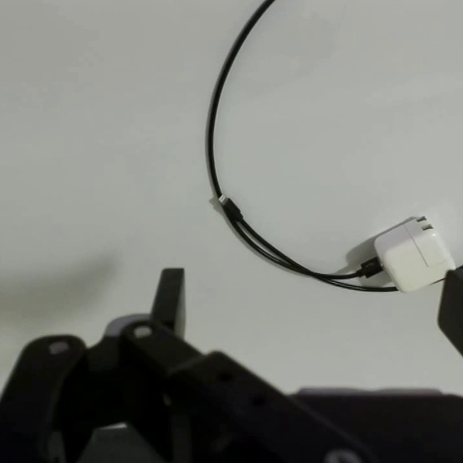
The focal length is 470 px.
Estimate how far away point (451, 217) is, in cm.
37.2
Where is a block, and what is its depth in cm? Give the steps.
Position in the image: (413, 256)
Opposite edges: (398, 226), (428, 284)
Span in the image = √((428 - 398)² + (284 - 226)²) = 65 px
Physical span ≈ 5.1 cm
Distance from the camera = focal length × physical span / span in the image = 470 × 5.1 / 65 = 36.9 cm
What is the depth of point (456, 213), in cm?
37.1
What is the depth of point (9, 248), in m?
0.41
